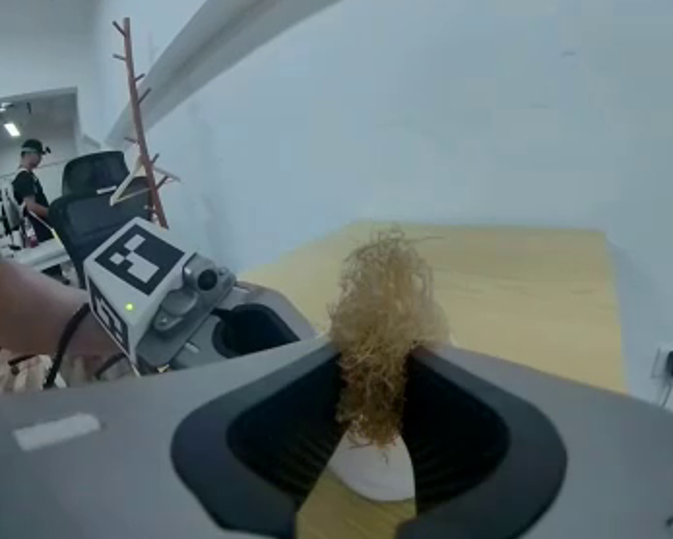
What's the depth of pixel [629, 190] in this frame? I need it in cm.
35.4 centimetres

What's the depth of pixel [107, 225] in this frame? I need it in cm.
111.0 centimetres

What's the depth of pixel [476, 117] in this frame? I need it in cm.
47.5 centimetres

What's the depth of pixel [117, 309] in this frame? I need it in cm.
18.3 centimetres

